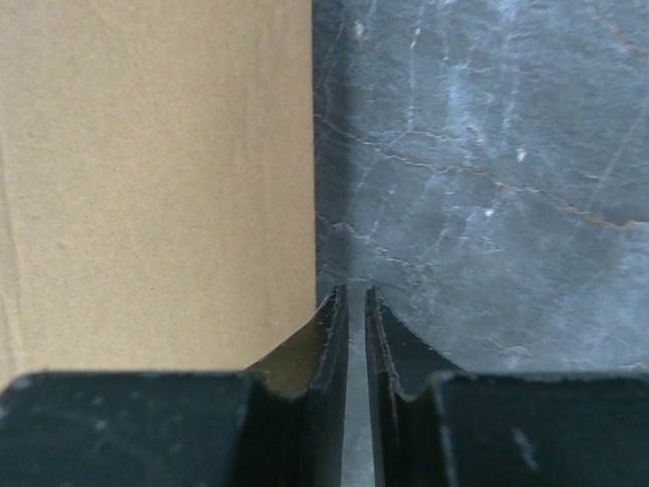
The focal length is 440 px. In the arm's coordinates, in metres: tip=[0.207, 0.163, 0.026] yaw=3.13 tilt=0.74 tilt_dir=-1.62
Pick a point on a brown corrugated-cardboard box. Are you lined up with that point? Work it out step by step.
Brown corrugated-cardboard box: at (125, 254)
Where the gripper would land if it went straight down: (355, 281)
Offset right in the picture ~ -0.087 m
Offset up in the picture ~ 0.011 m
Picture right, in the arm's axes = (cos(yaw), sin(yaw)) = (cos(3.13), sin(3.13)) = (-1.000, 0.012)
Picture up, in the arm's axes = (-sin(yaw), cos(yaw)) = (-0.012, -1.000)
Move = offset right * picture right + offset up * picture up = -0.087 * (-1.000, 0.012) + 0.011 * (-0.012, -1.000) = (0.087, -0.012) m
Goal = tip + move = (0.207, 0.163) + (0.087, -0.012) = (0.294, 0.151) m
Length of the move = sqrt(0.087**2 + (-0.012)**2) = 0.088 m
Lined up (within 0.02 m)? 0.088 >= 0.02, so no
